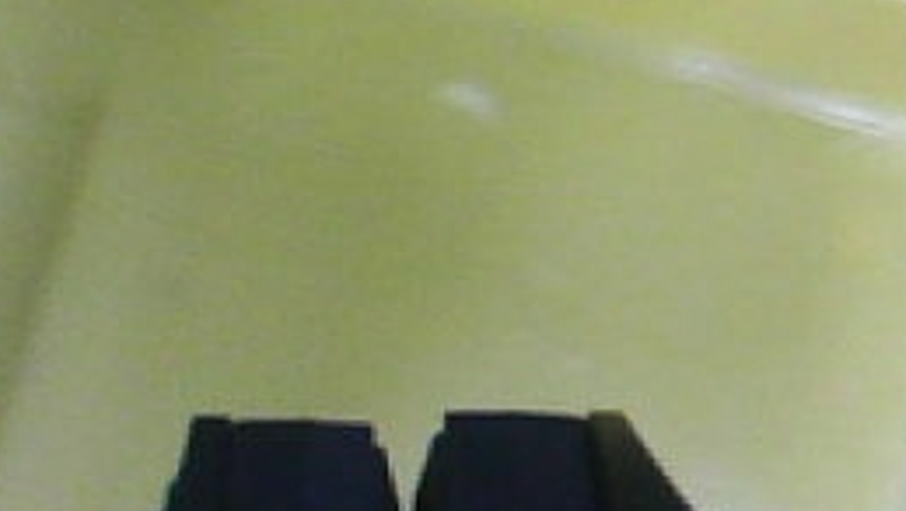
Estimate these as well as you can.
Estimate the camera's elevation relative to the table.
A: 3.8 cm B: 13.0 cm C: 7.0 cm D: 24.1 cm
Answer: D: 24.1 cm
